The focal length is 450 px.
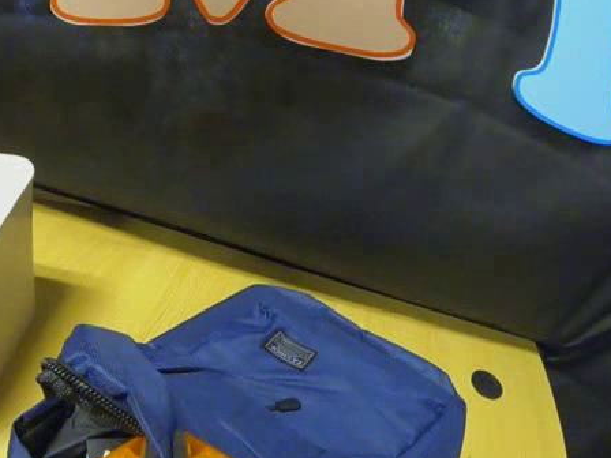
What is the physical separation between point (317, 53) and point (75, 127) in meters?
0.303

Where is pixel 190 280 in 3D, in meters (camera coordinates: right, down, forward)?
(-0.145, 0.074, 0.541)

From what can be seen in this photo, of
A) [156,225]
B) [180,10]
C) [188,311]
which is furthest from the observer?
[156,225]

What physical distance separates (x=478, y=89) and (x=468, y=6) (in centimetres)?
10.2

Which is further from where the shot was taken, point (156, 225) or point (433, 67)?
point (156, 225)

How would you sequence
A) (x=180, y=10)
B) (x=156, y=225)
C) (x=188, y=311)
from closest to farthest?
(x=180, y=10) < (x=188, y=311) < (x=156, y=225)

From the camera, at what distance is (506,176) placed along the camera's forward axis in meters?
0.494

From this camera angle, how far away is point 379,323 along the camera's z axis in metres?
0.580

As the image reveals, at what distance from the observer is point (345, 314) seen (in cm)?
57.5

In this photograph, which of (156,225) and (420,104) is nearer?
(420,104)

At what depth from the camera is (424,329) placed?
1.976ft

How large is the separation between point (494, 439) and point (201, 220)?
503 millimetres

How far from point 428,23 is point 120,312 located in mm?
484

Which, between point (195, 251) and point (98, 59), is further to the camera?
point (195, 251)

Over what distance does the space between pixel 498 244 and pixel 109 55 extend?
0.536 meters

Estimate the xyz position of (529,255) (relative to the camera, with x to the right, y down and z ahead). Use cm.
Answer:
(31.8, 3.4, 55.6)

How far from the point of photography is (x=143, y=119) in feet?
1.522

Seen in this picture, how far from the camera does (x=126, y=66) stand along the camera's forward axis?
16.36 inches

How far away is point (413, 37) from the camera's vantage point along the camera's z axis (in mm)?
400

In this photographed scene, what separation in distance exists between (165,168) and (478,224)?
399 mm

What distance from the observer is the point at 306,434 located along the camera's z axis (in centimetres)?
33.3

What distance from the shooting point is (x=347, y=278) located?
2.005ft

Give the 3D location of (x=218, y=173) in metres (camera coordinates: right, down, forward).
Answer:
(-0.101, -0.075, 0.513)
